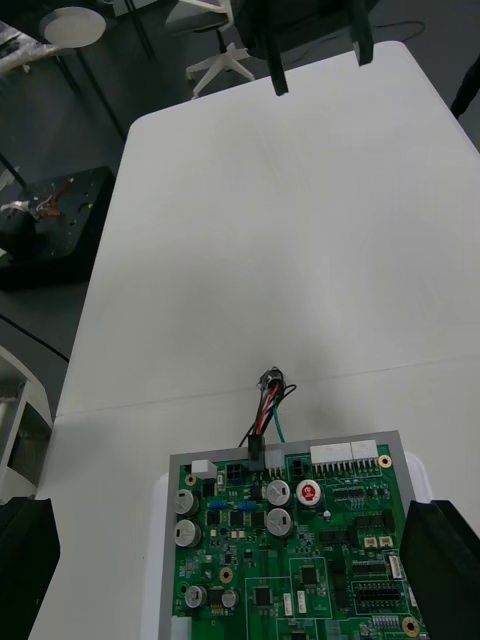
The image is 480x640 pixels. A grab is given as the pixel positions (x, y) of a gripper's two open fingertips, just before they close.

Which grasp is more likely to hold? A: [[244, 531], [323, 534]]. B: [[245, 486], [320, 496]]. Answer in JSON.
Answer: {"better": "A", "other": "blocked"}

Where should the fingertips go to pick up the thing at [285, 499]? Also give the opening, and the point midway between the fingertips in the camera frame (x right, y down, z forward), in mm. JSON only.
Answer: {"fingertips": [[280, 548], [290, 476]], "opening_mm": 50, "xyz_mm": [38, 142, 293]}

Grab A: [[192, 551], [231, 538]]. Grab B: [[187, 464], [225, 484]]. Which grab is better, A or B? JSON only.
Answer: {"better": "B", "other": "misses"}

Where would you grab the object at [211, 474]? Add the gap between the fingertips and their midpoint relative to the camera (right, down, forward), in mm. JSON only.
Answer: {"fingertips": [[189, 456], [226, 487]], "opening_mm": 43, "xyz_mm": [-22, 124, 323]}

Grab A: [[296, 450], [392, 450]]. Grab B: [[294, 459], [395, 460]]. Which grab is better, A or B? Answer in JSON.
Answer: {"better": "A", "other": "blocked"}

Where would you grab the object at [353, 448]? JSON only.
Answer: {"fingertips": [[333, 418], [353, 499]]}

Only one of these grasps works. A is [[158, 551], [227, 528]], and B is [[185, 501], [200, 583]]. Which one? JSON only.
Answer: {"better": "A", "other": "blocked"}

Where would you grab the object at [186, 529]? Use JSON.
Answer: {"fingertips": [[174, 545], [207, 522]]}

